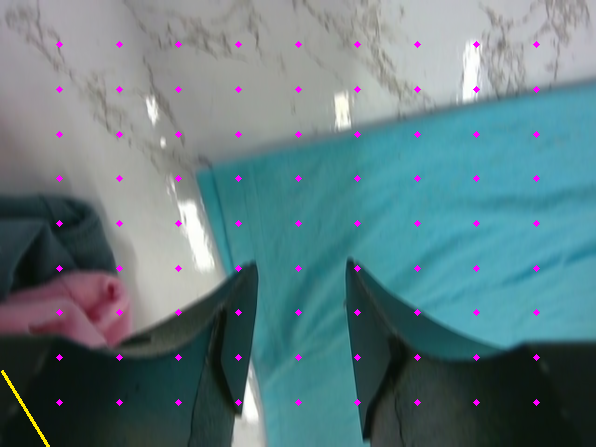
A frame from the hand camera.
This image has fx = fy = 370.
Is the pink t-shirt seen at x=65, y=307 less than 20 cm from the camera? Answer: Yes
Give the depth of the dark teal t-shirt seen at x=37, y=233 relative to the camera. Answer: Estimated at 13.7 cm.
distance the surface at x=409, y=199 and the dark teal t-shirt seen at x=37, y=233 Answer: 17.8 cm
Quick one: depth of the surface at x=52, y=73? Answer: Roughly 14.2 cm from the viewpoint.
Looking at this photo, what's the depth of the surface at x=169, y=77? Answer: The depth is 15.3 cm.
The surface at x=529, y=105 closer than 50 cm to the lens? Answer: Yes
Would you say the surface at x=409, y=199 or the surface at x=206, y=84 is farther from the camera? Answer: The surface at x=409, y=199.
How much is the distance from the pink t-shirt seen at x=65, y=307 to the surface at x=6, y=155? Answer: Roughly 7.0 cm in a straight line.
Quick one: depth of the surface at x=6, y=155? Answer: Roughly 15.1 cm from the viewpoint.
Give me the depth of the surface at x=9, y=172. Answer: Close to 15.4 cm.
